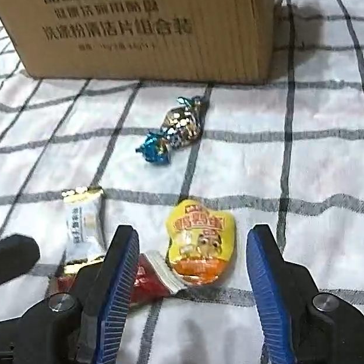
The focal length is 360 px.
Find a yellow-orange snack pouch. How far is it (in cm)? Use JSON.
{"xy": [201, 241], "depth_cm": 16.5}
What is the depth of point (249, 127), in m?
0.235
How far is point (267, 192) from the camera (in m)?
0.196
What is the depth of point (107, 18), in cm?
25.0
